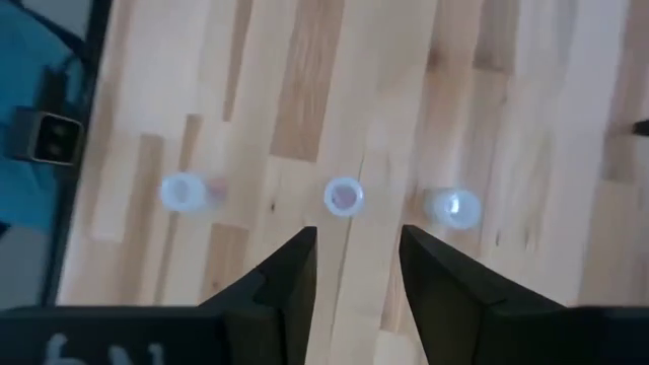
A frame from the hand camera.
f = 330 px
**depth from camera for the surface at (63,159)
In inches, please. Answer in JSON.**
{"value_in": 12.0}

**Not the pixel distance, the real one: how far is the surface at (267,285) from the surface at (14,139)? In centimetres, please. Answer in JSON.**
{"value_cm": 33.0}

